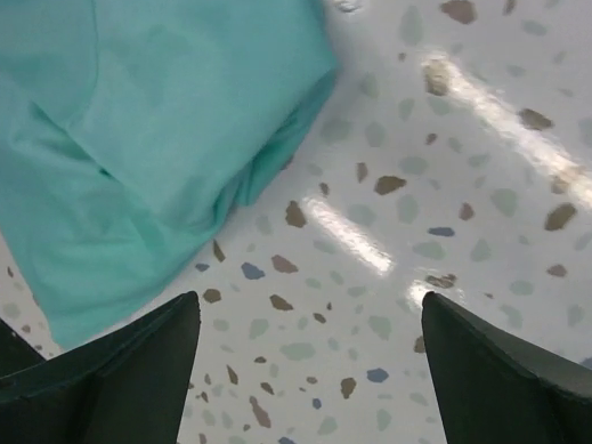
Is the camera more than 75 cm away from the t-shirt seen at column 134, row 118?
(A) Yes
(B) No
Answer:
B
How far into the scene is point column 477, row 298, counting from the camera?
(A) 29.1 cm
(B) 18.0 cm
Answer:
A
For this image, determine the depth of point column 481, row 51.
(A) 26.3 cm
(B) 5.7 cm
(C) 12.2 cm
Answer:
A
